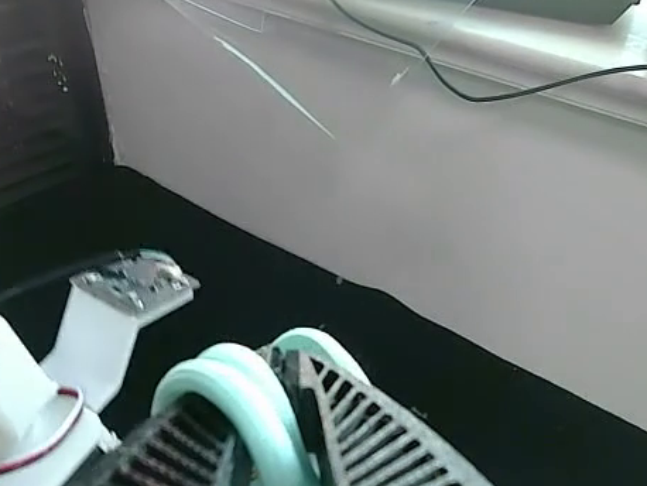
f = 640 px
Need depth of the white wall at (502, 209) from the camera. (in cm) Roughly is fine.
46 cm
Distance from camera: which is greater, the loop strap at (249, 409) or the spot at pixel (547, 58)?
The spot at pixel (547, 58)
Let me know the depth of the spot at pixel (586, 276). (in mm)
446 mm
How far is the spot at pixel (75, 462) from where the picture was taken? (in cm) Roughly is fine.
26 cm
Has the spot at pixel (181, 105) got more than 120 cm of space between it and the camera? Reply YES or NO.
NO
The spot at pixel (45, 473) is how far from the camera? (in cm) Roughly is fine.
25 cm
